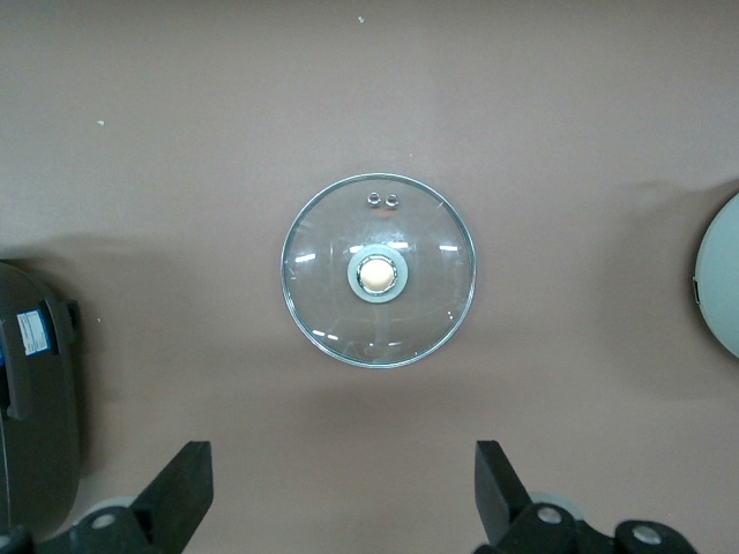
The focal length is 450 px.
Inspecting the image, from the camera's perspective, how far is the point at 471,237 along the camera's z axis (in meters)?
0.55

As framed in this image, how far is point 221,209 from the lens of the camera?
0.55m

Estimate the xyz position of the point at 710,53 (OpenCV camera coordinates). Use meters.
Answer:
(0.397, -0.268, 0.523)

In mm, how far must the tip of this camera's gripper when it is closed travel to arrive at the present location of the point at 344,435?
431

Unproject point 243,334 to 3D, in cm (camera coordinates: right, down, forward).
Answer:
(-16.4, 6.6, 56.4)

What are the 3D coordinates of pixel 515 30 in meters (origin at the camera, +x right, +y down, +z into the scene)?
(0.169, -0.298, 0.525)

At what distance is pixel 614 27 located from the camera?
523 millimetres

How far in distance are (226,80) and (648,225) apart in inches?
21.31

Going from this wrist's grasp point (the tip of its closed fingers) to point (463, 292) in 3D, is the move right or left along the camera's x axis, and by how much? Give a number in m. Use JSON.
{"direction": "right", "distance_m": 0.121}

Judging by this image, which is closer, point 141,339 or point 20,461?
point 20,461

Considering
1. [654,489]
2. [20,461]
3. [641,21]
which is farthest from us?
[654,489]

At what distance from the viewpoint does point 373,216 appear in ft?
1.79

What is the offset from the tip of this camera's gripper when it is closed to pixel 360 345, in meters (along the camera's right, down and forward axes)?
(-0.005, 0.017, 0.396)

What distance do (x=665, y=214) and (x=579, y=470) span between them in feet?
1.11

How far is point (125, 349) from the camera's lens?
56.9cm

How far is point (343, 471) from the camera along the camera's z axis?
577 millimetres

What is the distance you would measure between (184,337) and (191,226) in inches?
5.53

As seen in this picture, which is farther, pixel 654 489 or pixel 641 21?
pixel 654 489

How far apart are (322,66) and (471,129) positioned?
0.19 meters

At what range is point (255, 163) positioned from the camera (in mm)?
545

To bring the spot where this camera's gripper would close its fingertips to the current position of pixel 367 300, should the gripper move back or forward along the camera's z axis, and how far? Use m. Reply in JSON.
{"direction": "forward", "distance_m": 0.357}

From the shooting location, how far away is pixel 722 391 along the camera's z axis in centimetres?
55.7

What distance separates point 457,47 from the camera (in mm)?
528

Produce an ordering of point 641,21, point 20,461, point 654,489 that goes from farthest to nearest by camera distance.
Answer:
point 654,489
point 641,21
point 20,461

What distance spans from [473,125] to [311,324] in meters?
0.31

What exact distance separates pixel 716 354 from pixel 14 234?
35.15 inches
